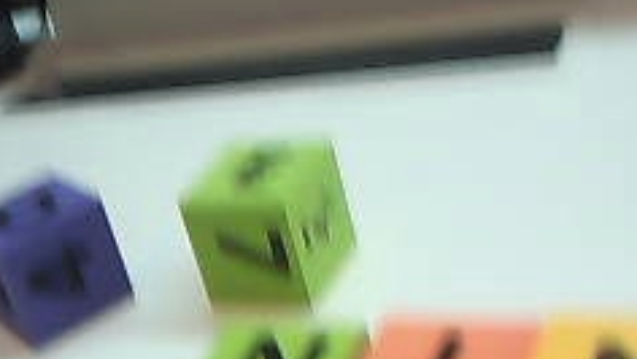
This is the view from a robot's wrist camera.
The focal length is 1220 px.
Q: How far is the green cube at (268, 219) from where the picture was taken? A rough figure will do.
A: 483 millimetres.
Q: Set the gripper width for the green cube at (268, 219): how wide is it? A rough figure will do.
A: 71 millimetres.
